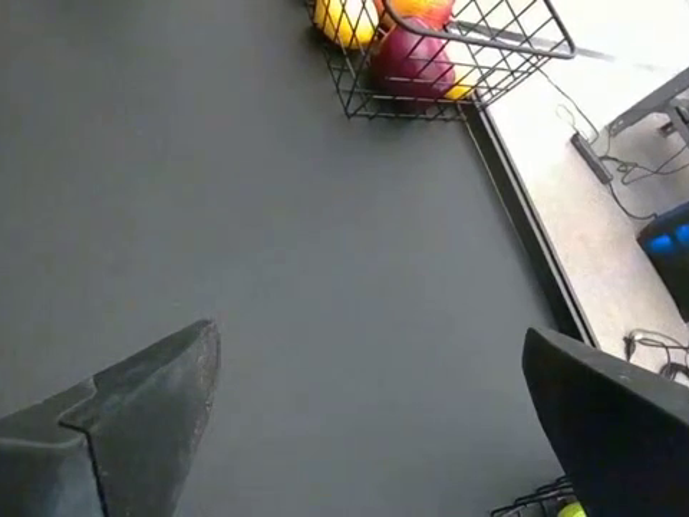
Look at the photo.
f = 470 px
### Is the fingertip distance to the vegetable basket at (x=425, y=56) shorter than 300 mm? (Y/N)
N

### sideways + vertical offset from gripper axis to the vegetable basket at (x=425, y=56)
75 mm to the right and 82 mm up

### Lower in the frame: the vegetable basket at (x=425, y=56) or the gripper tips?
the gripper tips

